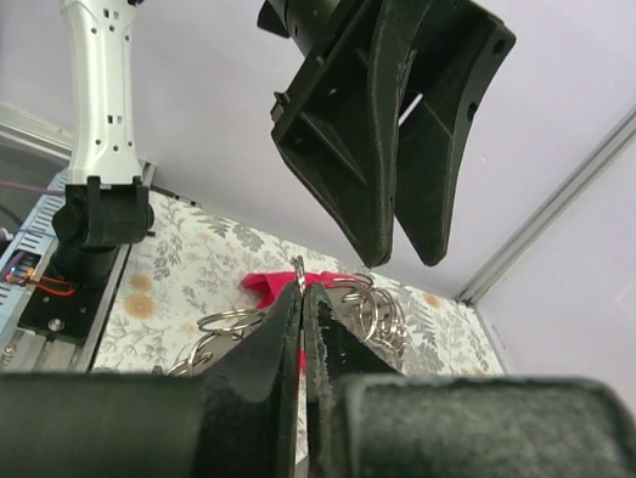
Guess how far the spot at pixel [241, 73] is from the lens.
Options: 47.2 cm | 186.5 cm | 74.6 cm | 118.0 cm
Answer: 74.6 cm
which is nearer, the spot at pixel [214, 281] or the spot at pixel [65, 293]
Options: the spot at pixel [214, 281] | the spot at pixel [65, 293]
Answer: the spot at pixel [65, 293]
What depth does the camera see the spot at pixel [163, 359] at?
Options: 330.0 cm | 99.7 cm | 54.8 cm | 181.4 cm
Answer: 54.8 cm
Determine whether the spot at pixel [163, 78] or the spot at pixel [43, 234] is closer to the camera.
Options: the spot at pixel [163, 78] | the spot at pixel [43, 234]
Answer: the spot at pixel [43, 234]
Tell me the distance from the viewpoint to the spot at pixel [162, 336].
Options: 32.0 cm | 10.1 cm | 57.2 cm | 17.9 cm
Answer: 57.2 cm
The spot at pixel [163, 78] and the spot at pixel [43, 234]: distance?
Options: 30.7 cm | 20.1 cm
Answer: 30.7 cm
